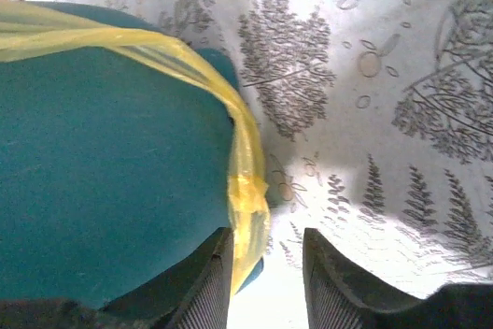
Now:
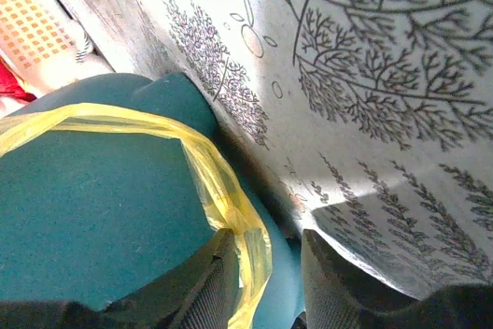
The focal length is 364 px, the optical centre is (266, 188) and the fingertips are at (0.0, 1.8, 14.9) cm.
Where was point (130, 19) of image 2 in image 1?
out of view
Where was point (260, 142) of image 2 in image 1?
[285, 134]
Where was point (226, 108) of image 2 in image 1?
[261, 97]
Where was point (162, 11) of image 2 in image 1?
out of view
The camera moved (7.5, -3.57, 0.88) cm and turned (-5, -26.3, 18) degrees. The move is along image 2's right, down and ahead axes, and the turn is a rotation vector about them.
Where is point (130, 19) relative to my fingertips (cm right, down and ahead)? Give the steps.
Same point in image 1: out of view, so can't triangulate
Estimated depth ≈ 19.4 cm
Right of the camera ≈ -7.4 cm
Down from the camera ≈ -9.1 cm
Offset = (right, down, depth) - fingertips = (-7.4, -9.1, 19.4) - (0.0, 1.8, 14.9) = (-7.4, -10.9, 4.5) cm
Would the fingertips close on that exact spot? no
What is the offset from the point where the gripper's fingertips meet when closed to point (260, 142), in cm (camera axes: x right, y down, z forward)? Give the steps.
Same point in image 1: (285, 134)
Lens distortion: small
With the camera's turn undone = (285, 134) rotated by (5, 26.3, -18) degrees = (442, 59)
Disparity in x = 442 - 260 = 182 px
Pixels from centre = 442 - 266 = 176 px
Depth = (focal length · move right - pixels from centre · move ahead) / disparity = (364 · 7.5 - 176 · 0.88) / 182 = (2730 - 154.88) / 182 = 2575.12 / 182 = 14.1 cm
Right of the camera = (x - centre x) · depth / focal length = (260 - 266) · 14.1 / 364 = -0.2 cm
Down from the camera = (y - centre y) · depth / focal length = (142 - 188) · 14.1 / 364 = -1.8 cm
Offset = (right, down, depth) - fingertips = (-0.2, -1.8, 14.1) - (0.0, 1.8, 14.9) = (-0.2, -3.6, -0.8) cm
Would the fingertips close on that exact spot? no
